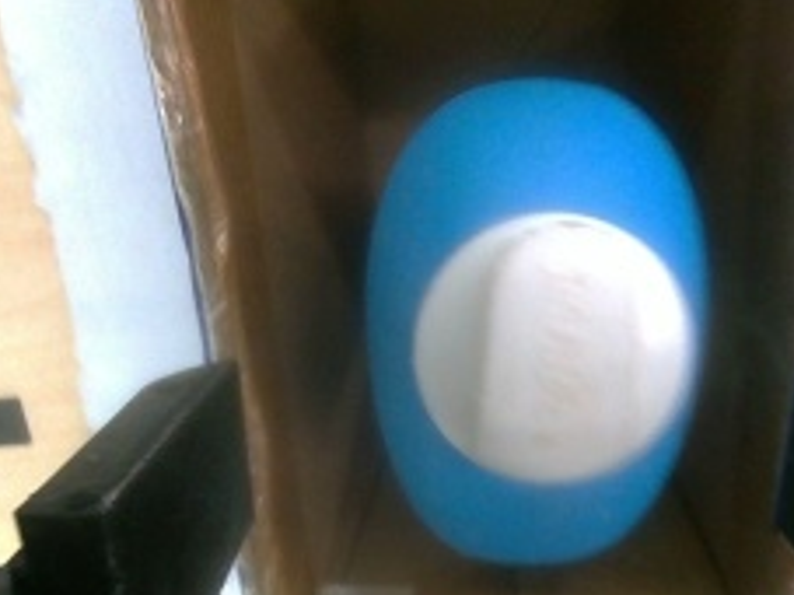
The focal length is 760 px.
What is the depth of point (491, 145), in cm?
10.9
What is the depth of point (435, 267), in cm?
10.4
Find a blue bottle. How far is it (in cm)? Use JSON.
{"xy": [536, 285], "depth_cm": 9.9}
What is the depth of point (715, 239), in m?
0.145
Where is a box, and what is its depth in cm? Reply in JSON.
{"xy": [309, 57], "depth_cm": 18.8}
